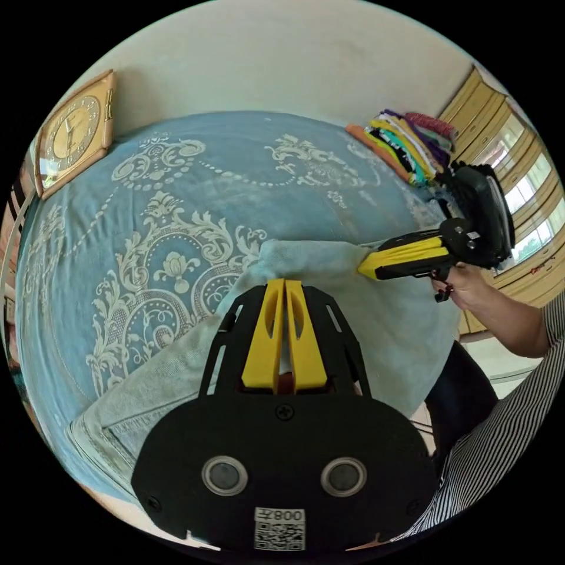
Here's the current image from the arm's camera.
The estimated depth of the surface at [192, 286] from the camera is 18 centimeters.
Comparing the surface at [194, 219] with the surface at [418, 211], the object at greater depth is the surface at [418, 211].
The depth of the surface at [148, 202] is 20 centimeters.
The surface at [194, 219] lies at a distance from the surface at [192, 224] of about 1 centimeter.
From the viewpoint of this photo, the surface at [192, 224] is 21 centimeters away.
